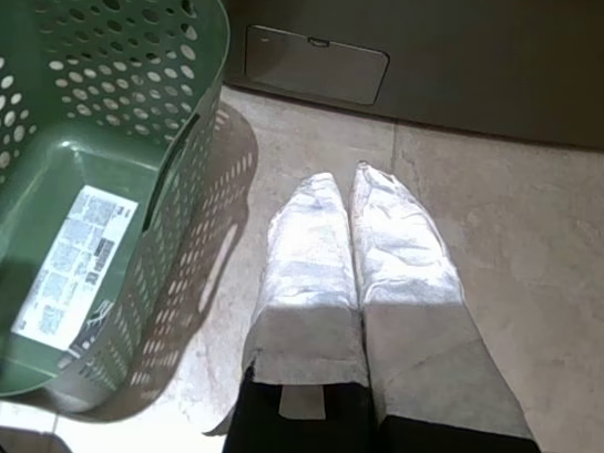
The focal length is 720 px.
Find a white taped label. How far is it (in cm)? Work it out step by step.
Pixel: (54, 310)
Opposite edges: (41, 342), (107, 193)
Apparent span = sqrt((107 - 41)^2 + (342 - 193)^2) = 163 px
True span ≈ 19.0 cm
Distance from the camera = focal length * true span / apparent span = 720 * 19.0 / 163 = 83.9 cm
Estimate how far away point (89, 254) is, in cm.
84.5
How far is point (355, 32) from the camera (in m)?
0.786
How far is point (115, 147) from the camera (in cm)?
89.0
